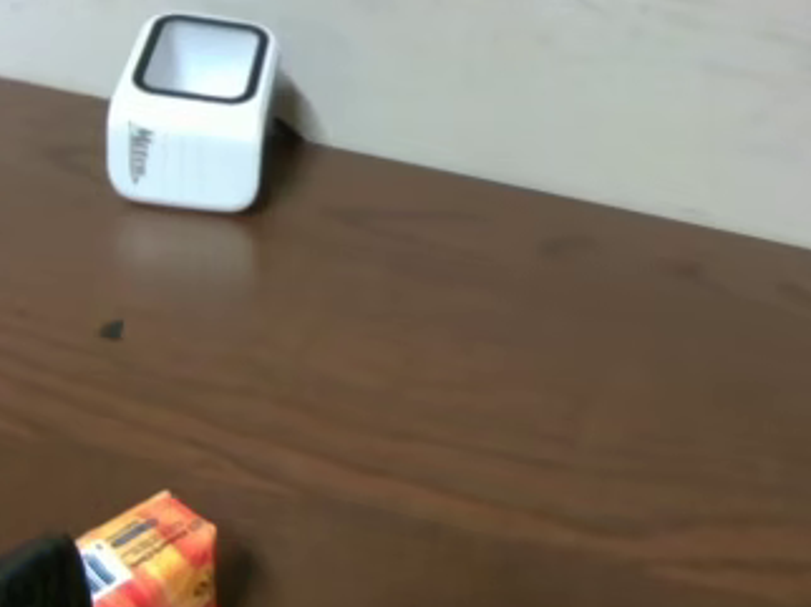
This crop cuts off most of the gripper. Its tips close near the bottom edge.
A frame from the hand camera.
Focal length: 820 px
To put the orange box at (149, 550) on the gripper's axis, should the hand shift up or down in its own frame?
down

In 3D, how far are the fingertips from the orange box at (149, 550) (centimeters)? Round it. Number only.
16

